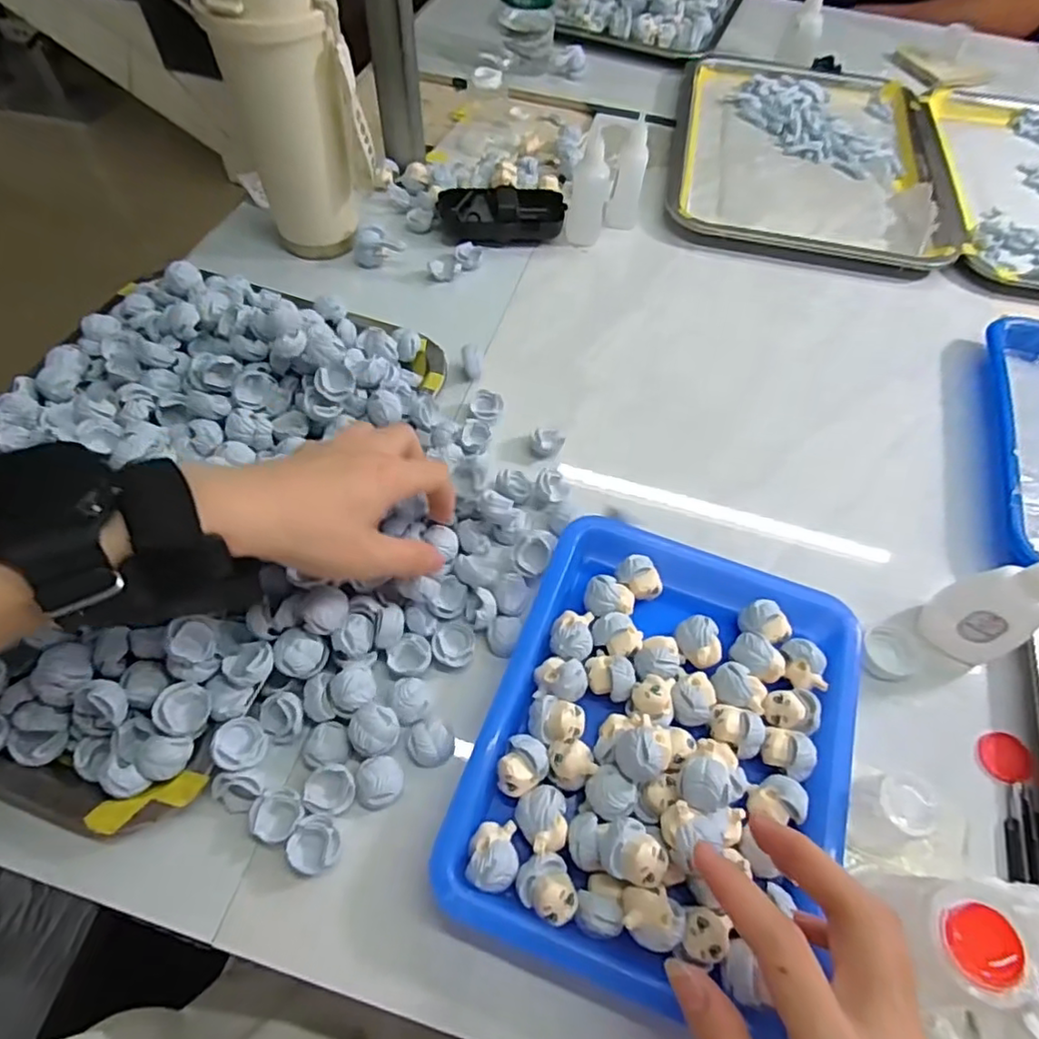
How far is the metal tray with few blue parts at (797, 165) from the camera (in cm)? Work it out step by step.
Edge pixels: (665, 187), (964, 232)
Real size ≈ 31.8 cm
Size in pixels = √((964 - 665)² + (232 - 187)²) = 302 px
Focal length ≈ 620 px
Depth = focal length · real size / size in pixels = 620 · 31.8 / 302 = 65.3 cm
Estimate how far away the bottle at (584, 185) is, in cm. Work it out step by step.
Edge pixels: (598, 125), (574, 246)
Real size ≈ 10.6 cm
Size in pixels = √((598 - 574)² + (246 - 125)²) = 123 px
Depth = focal length · real size / size in pixels = 620 · 10.6 / 123 = 53.4 cm
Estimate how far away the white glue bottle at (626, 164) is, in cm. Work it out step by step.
Edge pixels: (643, 113), (620, 230)
Real size ≈ 10.6 cm
Size in pixels = √((643 - 620)² + (230 - 113)²) = 119 px
Depth = focal length · real size / size in pixels = 620 · 10.6 / 119 = 55.2 cm
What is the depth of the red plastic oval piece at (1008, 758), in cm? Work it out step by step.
Edge pixels: (976, 758), (1032, 758)
Real size ≈ 3.0 cm
Size in pixels = 1032 - 976 = 56 px
Depth = focal length · real size / size in pixels = 620 · 3.0 / 56 = 33.2 cm
